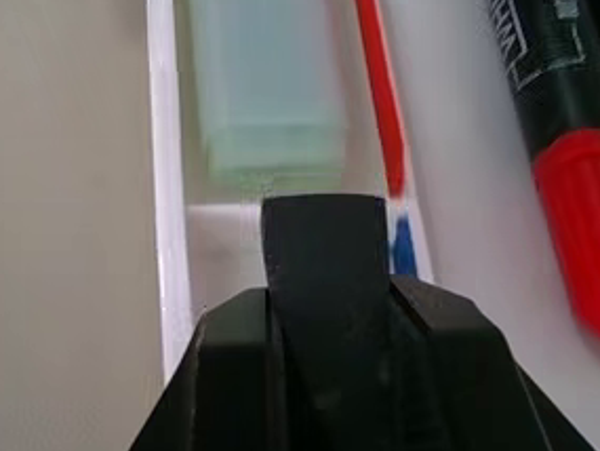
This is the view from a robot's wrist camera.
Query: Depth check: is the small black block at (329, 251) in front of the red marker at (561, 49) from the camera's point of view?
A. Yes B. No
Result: A
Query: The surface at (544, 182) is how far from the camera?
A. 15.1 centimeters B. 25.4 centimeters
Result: A
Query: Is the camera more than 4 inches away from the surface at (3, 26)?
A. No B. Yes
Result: B
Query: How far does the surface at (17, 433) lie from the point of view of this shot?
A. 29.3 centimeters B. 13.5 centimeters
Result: B
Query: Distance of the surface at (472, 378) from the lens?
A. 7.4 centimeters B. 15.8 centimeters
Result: A
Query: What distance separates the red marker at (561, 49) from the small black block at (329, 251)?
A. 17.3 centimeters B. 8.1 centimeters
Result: B
